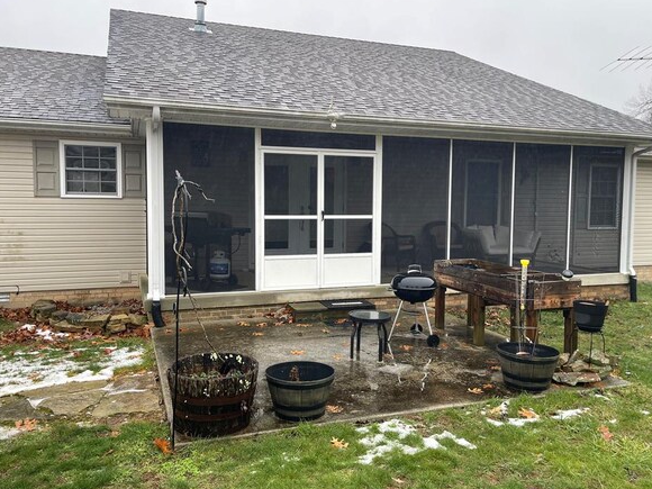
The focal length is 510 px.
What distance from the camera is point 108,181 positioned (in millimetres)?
8577

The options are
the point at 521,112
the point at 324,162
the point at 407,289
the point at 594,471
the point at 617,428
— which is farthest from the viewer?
the point at 521,112

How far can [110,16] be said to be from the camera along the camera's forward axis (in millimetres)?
10098

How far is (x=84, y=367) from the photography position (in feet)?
18.0

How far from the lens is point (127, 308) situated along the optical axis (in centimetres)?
812

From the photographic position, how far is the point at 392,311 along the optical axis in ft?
25.5

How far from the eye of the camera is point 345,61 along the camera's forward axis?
403 inches

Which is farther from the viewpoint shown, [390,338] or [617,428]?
[390,338]

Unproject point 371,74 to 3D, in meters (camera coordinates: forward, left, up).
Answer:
(9.58, -0.86, 3.19)

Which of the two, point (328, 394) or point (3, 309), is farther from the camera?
point (3, 309)

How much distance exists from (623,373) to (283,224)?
4457 millimetres

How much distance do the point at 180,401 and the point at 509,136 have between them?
268 inches

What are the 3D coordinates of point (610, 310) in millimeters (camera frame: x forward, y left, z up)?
(8461, -4667, -1084)

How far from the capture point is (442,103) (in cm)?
850

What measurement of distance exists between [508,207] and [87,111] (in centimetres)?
713

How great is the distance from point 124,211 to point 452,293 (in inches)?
223

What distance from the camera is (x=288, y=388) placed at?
3.82 metres

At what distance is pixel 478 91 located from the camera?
9.82m

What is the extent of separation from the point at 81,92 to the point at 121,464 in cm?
768

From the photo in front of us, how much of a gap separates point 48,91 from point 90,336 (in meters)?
4.67

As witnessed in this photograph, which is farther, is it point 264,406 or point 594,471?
point 264,406

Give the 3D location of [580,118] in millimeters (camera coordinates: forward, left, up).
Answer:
(9147, -4539, 2246)

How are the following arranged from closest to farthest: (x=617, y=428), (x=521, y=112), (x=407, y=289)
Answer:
(x=617, y=428) → (x=407, y=289) → (x=521, y=112)
